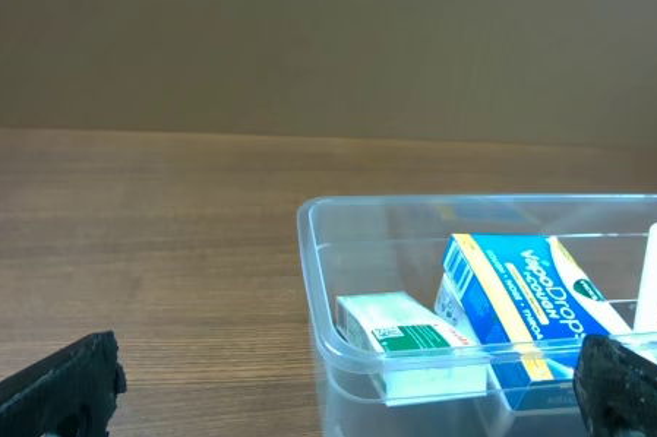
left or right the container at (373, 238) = Right
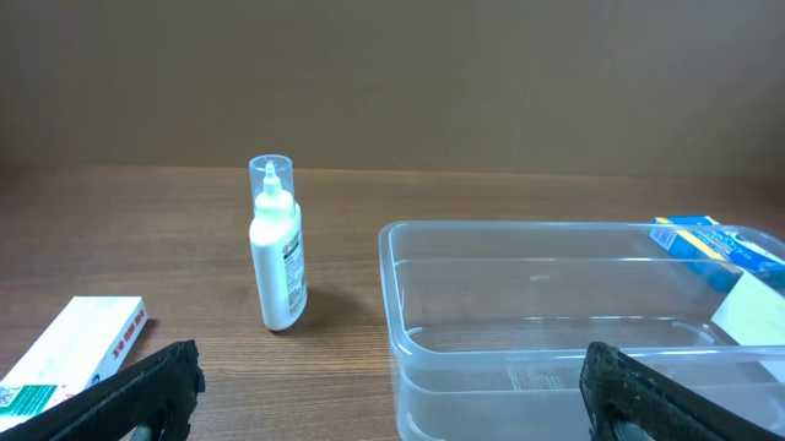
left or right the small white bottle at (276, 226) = Left
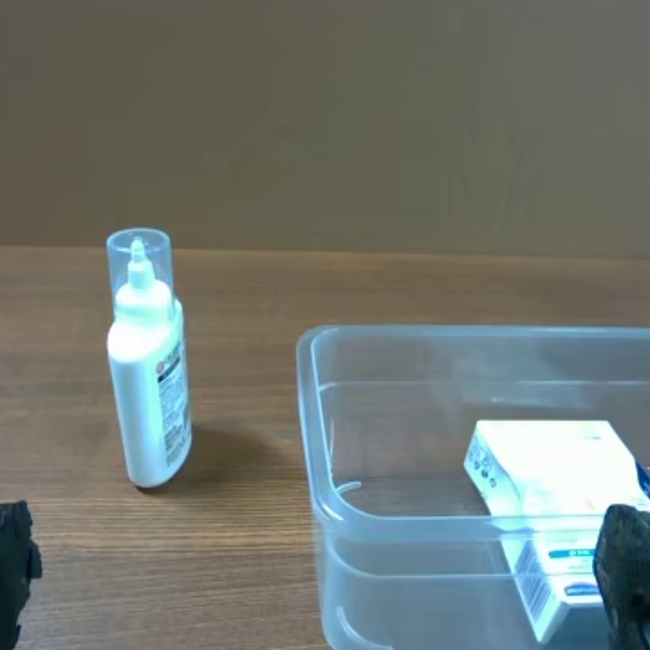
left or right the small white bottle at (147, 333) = Left
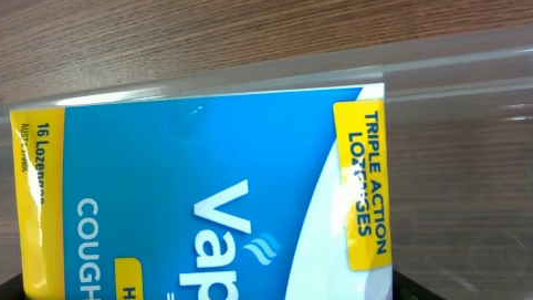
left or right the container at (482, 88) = Right
